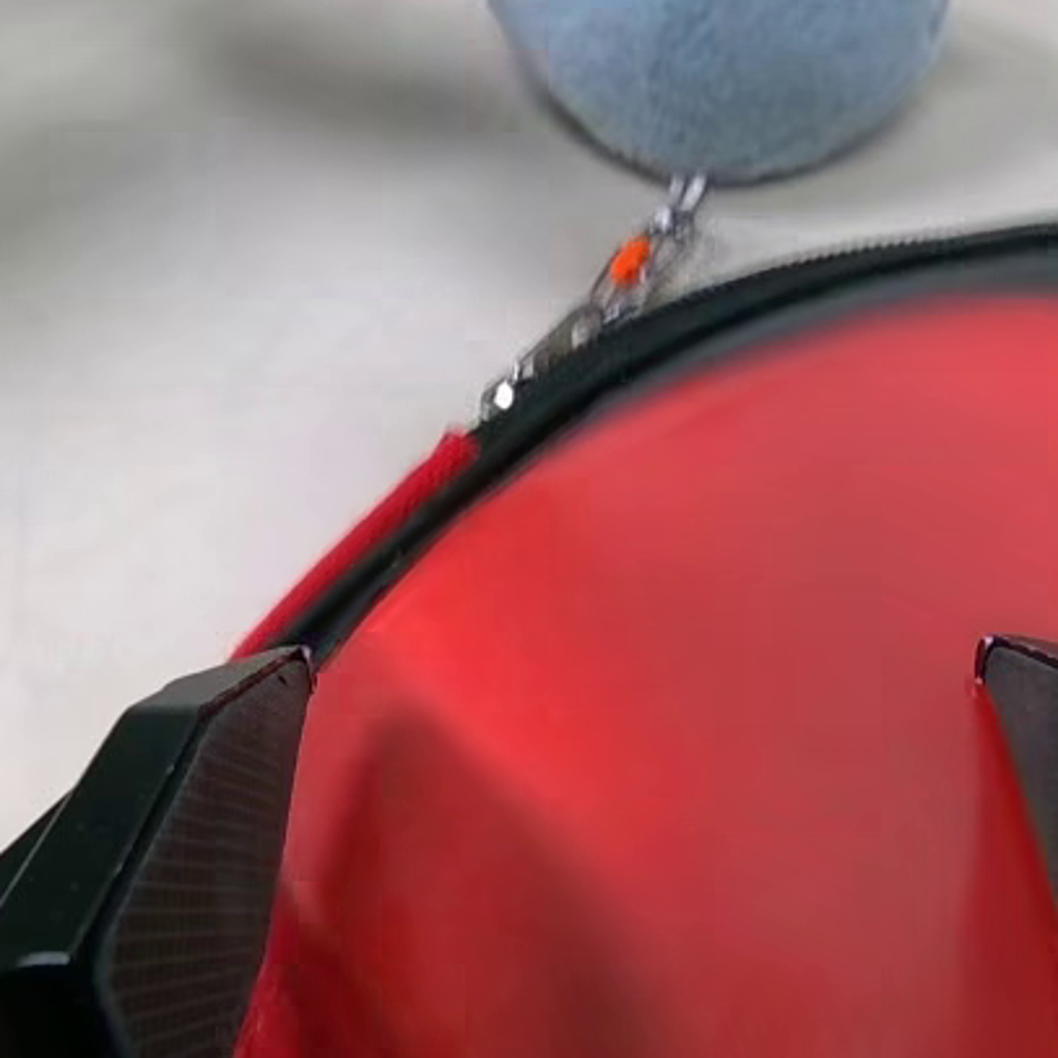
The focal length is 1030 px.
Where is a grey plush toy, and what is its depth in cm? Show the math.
Location: (723, 71)
Opposite edges: (534, 74), (924, 74)
Size in the image = 924 - 534 = 390 px
Physical size ≈ 6.7 cm
Distance = focal length × physical size / size in the image = 1030 × 6.7 / 390 = 17.7 cm
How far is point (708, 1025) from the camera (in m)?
0.089
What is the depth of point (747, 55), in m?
0.160
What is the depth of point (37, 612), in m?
0.158
